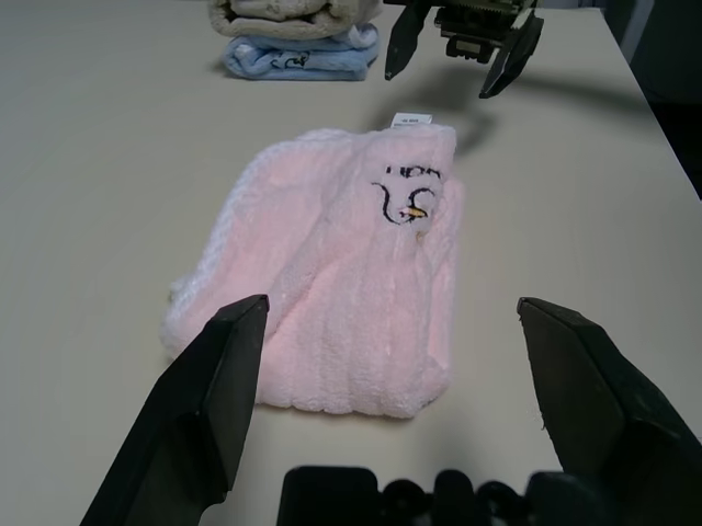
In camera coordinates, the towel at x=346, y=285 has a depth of 19 centimetres.
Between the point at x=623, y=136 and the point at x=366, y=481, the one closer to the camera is the point at x=366, y=481.
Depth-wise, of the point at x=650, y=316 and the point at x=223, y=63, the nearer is the point at x=650, y=316.
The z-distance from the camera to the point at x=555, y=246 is 25 centimetres.
